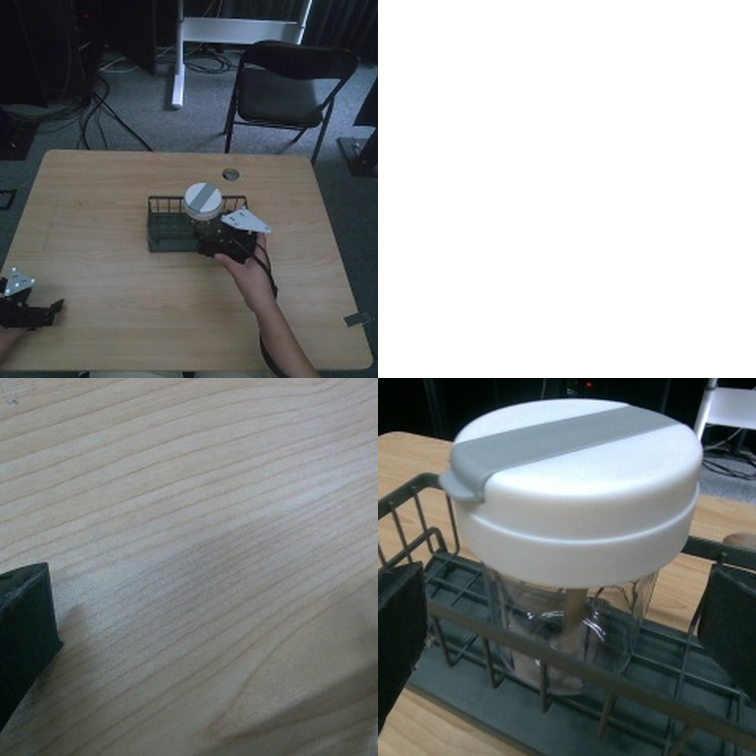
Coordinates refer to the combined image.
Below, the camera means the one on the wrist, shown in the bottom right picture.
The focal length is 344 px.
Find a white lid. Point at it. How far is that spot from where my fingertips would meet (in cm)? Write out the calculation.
Where the fingertips would meet: pixel (555, 586), depth ~ 11.2 cm
White lid: pixel (577, 481), depth ~ 8.8 cm
Forward = object depth - fingertip depth = 8.8 - 11.2 = -2.4 cm
Right of the fingertips ~ 0.4 cm
Down from the fingertips ~ -2.8 cm
Distance = sqrt(forward**2 + right**2 + down**2) = sqrt((-2.4)**2 + 0.4**2 + (-2.8)**2) = 3.7 cm
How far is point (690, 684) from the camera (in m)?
0.180
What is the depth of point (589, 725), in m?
0.181
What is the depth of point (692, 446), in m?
0.101
